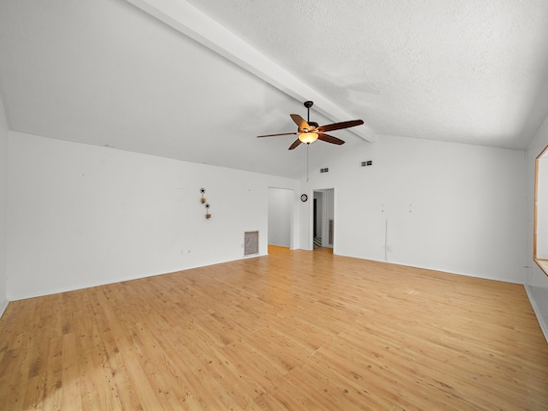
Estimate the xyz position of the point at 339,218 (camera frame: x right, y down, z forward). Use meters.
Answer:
(1.90, 0.39, 6.66)

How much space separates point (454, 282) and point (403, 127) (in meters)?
3.21

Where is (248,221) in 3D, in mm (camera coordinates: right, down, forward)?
(-771, 461, 6268)

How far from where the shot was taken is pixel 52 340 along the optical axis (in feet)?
6.95

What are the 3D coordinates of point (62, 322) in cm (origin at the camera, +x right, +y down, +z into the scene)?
(-253, 140, 246)

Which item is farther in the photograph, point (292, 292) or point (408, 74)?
point (292, 292)

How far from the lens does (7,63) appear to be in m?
2.15

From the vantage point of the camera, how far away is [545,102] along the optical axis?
8.54ft

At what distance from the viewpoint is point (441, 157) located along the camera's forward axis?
5.16 m

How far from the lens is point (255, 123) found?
164 inches

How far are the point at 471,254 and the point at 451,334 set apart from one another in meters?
3.25

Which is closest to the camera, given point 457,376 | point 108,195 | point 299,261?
point 457,376

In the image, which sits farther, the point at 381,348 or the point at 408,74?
the point at 408,74

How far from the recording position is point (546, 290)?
2678mm

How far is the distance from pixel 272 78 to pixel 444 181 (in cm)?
458

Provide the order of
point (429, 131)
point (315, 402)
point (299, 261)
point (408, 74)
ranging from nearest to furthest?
point (315, 402) → point (408, 74) → point (429, 131) → point (299, 261)

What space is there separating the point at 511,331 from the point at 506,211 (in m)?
2.99

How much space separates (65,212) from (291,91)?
4.10m

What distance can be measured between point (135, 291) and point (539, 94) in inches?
227

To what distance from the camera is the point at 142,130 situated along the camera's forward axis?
3.60 meters

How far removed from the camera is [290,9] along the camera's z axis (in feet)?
6.25

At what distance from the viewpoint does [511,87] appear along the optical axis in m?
2.44

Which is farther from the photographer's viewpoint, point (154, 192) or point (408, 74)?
point (154, 192)
